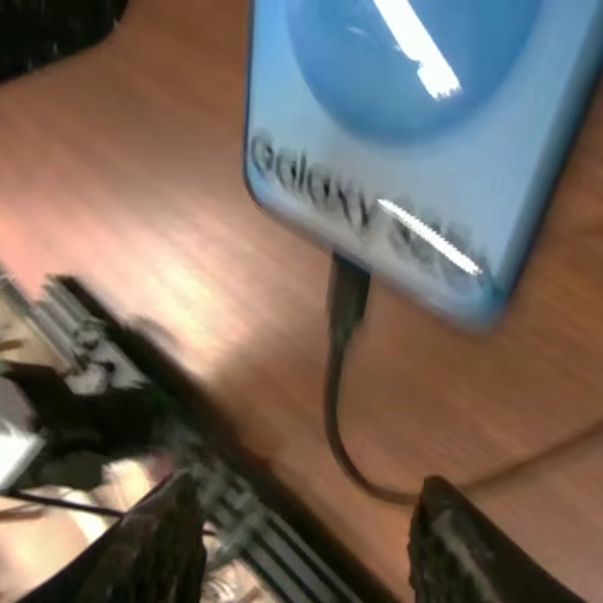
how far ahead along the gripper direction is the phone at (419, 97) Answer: The phone: 3.6cm.
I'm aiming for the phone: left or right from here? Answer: Right, as far as I can tell.
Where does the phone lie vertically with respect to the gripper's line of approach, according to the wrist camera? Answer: Just 6.3cm up.
